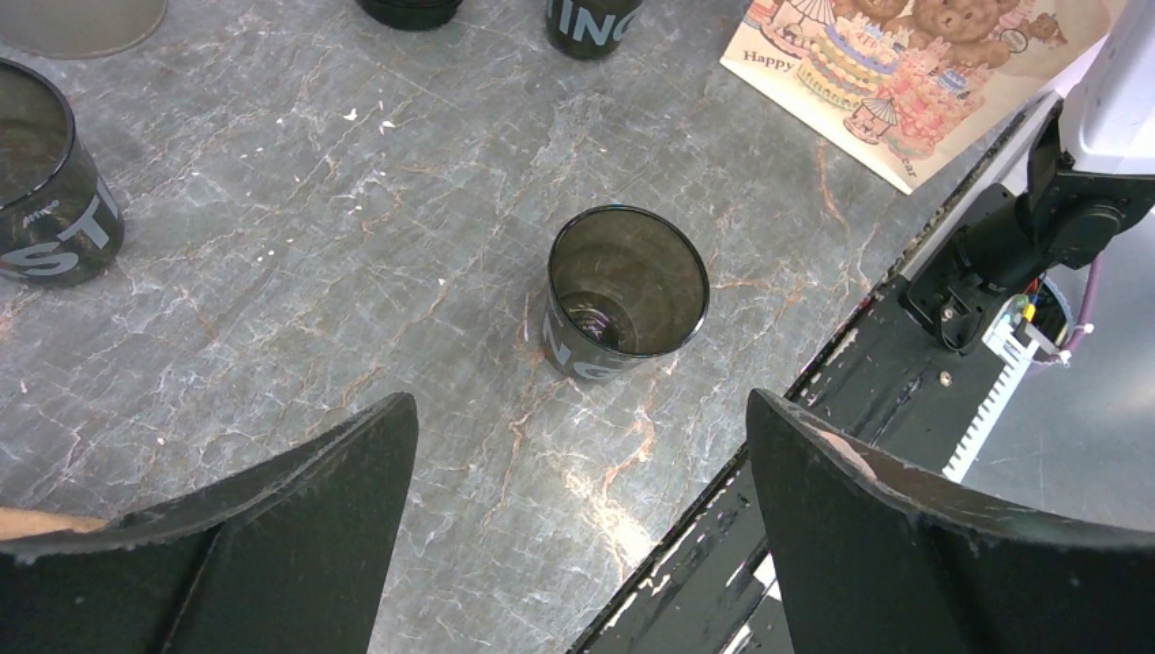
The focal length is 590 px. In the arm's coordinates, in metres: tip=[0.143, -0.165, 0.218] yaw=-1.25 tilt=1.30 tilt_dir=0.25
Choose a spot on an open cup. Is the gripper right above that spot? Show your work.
Open cup: pixel (627, 293)
Spot straight below the gripper: (494, 505)
Offset right in the picture ≈ 0.077 m
Offset up in the picture ≈ 0.133 m
Picture right, in the arm's axes = (cos(yaw), sin(yaw)) = (cos(-1.25), sin(-1.25)) = (0.315, -0.949)
Picture up, in the arm's axes = (-sin(yaw), cos(yaw)) = (0.949, 0.315)
Move = offset right × picture right + offset up × picture up = 0.077 × (0.315, -0.949) + 0.133 × (0.949, 0.315) = (0.150, -0.031) m
Goal = tip + move = (0.143, -0.165) + (0.150, -0.031) = (0.293, -0.196) m
Length of the move = √(0.150² + (-0.031)²) = 0.153 m
Lined up (within 0.02 m)? 0.153 ≥ 0.02, so no
